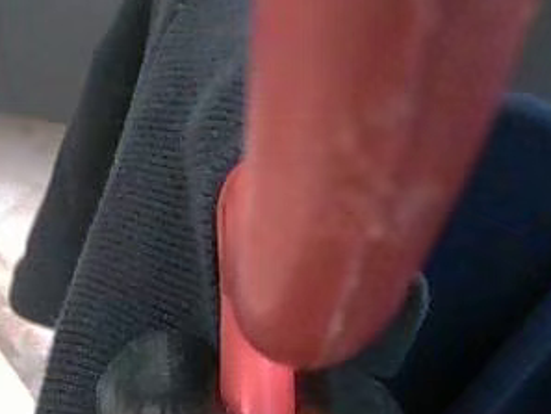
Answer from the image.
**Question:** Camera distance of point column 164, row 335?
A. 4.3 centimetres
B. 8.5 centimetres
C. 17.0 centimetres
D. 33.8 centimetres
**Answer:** B. 8.5 centimetres

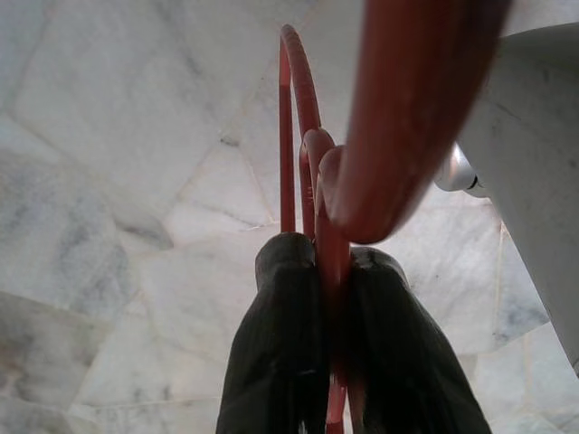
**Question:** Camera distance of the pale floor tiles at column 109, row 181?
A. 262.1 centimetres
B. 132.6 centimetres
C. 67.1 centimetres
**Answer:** C. 67.1 centimetres

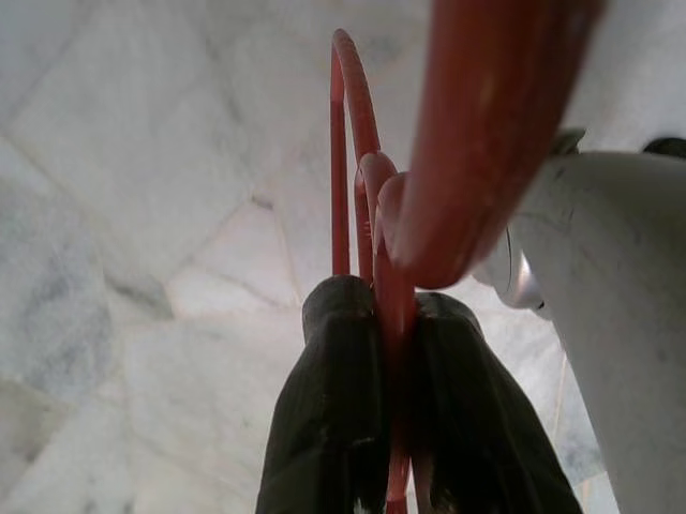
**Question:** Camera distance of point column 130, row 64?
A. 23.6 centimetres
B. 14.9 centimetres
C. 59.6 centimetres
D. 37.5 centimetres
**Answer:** C. 59.6 centimetres

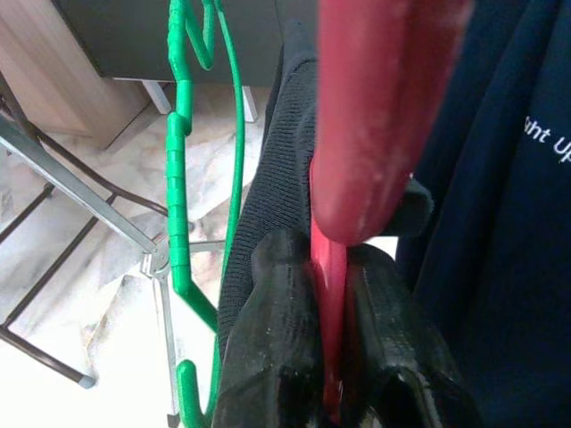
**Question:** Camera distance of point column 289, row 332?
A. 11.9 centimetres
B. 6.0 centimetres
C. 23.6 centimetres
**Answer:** B. 6.0 centimetres

